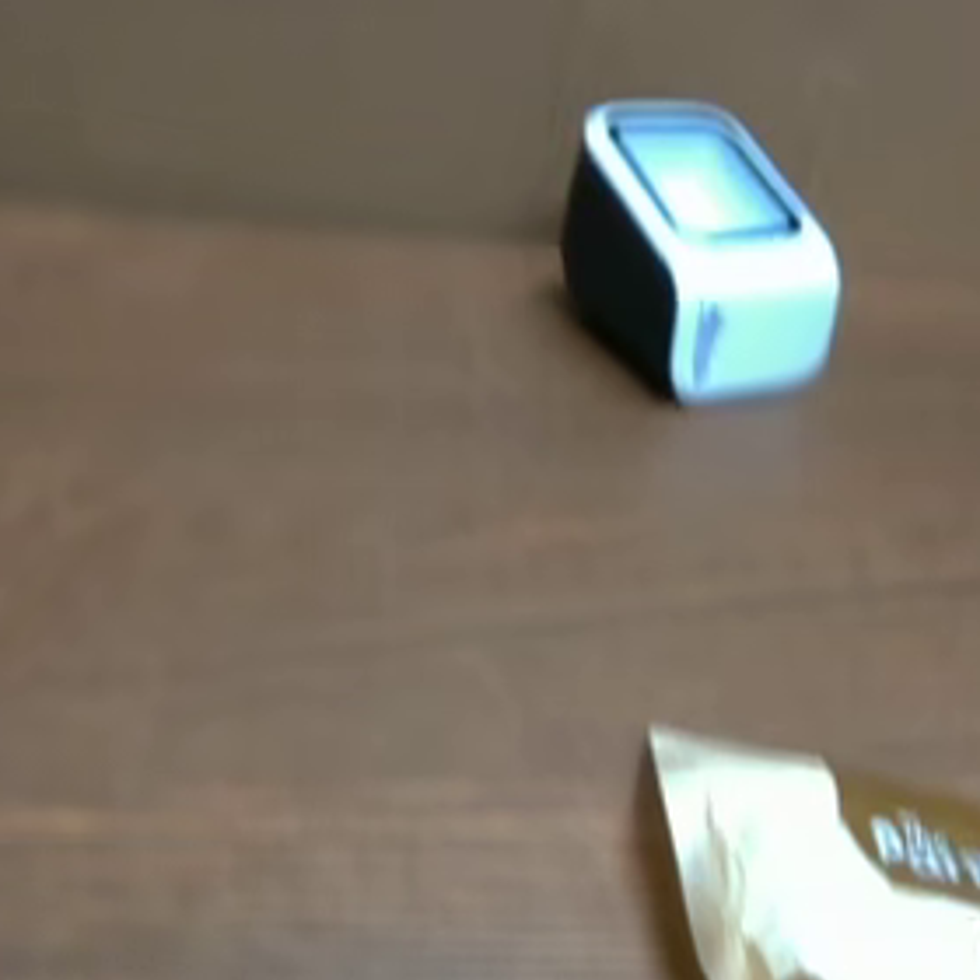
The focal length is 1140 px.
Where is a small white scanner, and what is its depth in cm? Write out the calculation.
Pixel: (698, 253)
Endpoints: (565, 252), (834, 252)
Size in pixels = 834 - 565 = 269 px
Actual size ≈ 11.9 cm
Distance from the camera = focal length × actual size / size in pixels = 1140 × 11.9 / 269 = 50.4 cm
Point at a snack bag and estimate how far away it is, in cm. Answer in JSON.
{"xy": [845, 869], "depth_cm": 25.5}
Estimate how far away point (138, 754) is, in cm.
29.2
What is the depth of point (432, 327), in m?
0.516
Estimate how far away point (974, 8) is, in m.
0.579
